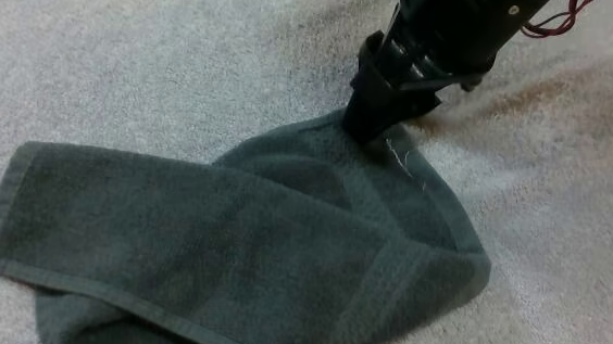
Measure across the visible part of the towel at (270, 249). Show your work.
Actual span: about 27.5 cm
Opposite edges: (9, 276), (473, 229)
Span in the image = sqrt((473 - 9)^2 + (276 - 229)^2) = 466 px
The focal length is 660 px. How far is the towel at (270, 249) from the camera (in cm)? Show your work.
Distance = focal length * actual span / span in the image = 660 * 27.5 / 466 = 38.9 cm
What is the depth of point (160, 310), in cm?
36.2
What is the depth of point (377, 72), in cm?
37.8
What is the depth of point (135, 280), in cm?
36.5
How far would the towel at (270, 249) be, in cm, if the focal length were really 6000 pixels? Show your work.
Distance = focal length * actual span / span in the image = 6000 * 27.5 / 466 = 354.1 cm
